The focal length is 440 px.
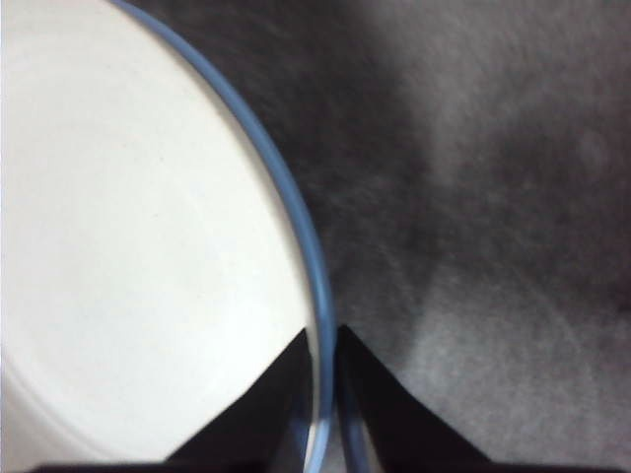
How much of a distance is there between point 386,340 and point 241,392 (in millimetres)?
55

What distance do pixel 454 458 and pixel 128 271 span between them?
0.142 metres

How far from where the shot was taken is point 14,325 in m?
0.205

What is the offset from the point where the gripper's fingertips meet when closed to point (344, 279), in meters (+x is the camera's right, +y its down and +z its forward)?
(0.006, -0.015, 0.025)

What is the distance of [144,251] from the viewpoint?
166 millimetres

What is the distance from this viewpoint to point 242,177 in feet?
0.454

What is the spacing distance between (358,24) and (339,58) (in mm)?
11

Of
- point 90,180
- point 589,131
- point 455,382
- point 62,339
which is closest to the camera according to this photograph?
point 589,131

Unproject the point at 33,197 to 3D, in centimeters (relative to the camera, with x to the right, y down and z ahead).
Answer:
(-11.7, -1.5, 18.0)

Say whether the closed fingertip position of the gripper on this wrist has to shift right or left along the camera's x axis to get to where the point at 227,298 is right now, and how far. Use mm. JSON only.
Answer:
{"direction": "left", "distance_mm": 34}

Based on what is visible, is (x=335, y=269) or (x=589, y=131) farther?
(x=335, y=269)

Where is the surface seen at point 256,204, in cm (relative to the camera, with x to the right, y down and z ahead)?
(-2.1, -1.0, 13.8)

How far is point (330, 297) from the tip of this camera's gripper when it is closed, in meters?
0.030

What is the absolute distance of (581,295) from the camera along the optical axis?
0.116 metres

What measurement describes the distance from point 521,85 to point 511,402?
88 mm

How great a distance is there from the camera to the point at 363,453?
0.283ft

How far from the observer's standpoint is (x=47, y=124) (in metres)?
0.166

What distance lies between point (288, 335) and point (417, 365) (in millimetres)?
42

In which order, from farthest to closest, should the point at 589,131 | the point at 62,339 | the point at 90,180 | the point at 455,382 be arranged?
the point at 62,339 > the point at 90,180 > the point at 455,382 > the point at 589,131

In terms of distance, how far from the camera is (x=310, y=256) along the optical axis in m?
0.121

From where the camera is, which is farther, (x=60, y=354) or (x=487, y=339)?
(x=60, y=354)

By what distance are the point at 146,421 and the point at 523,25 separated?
0.625 feet

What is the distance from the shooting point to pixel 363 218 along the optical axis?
142 millimetres

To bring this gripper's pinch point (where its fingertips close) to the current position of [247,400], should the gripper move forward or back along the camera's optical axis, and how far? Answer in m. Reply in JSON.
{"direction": "back", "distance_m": 0.039}

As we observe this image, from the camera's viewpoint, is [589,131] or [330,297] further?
[330,297]

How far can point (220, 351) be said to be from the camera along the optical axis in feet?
0.522

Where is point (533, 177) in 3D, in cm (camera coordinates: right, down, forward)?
(5.5, -1.5, 11.7)
